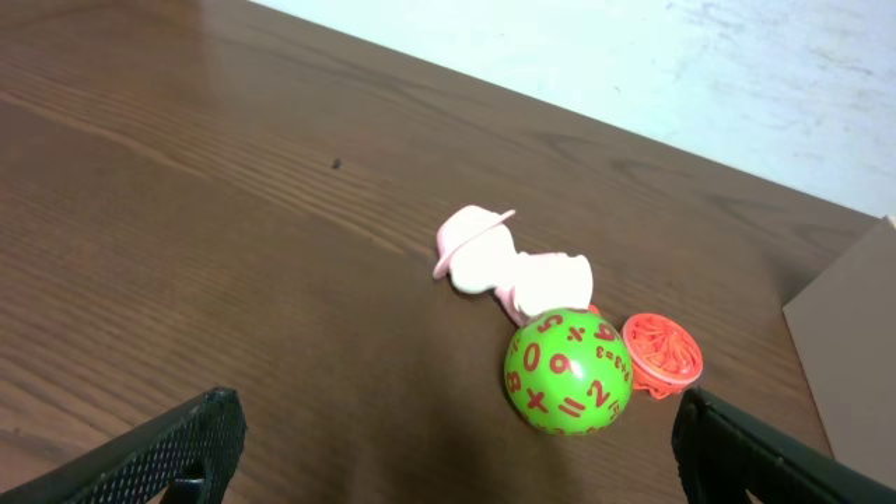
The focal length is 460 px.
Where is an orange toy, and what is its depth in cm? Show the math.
Position in the image: (667, 357)
Edges: (655, 316), (673, 392)
Span in the image = √((673 - 655)² + (392 - 316)²) = 78 px
Actual span ≈ 5.0 cm
Distance from the camera = focal length × actual span / span in the image = 460 × 5.0 / 78 = 29.5 cm
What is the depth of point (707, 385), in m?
0.301
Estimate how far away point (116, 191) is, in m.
0.310
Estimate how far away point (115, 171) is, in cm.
32.3
